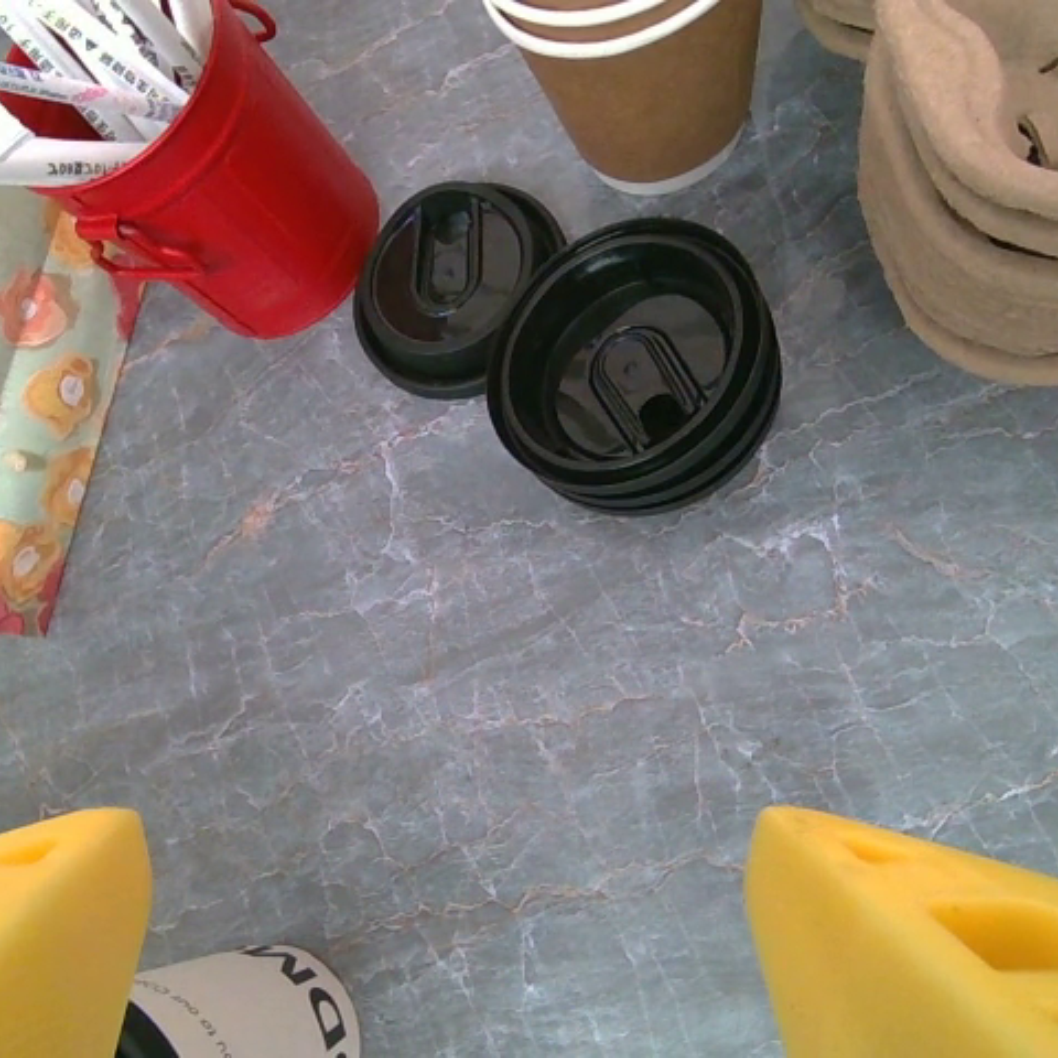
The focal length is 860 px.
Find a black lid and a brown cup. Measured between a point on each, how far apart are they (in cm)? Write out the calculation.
Black lid: at (638, 364), depth ≈ 27.6 cm
Brown cup: at (651, 111), depth ≈ 27.0 cm
Difference in the image plane ≈ 7.9 cm
Depth difference = 27.6 - 27.0 = 0.6 cm
Total distance = √(difference in the image plane² + depth difference²) = √(7.9² + 0.6²) = 7.9 cm
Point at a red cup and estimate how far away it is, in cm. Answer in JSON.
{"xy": [245, 208], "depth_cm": 29.9}
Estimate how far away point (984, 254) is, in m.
0.19
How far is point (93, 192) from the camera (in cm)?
26.9
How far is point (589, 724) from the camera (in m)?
0.29
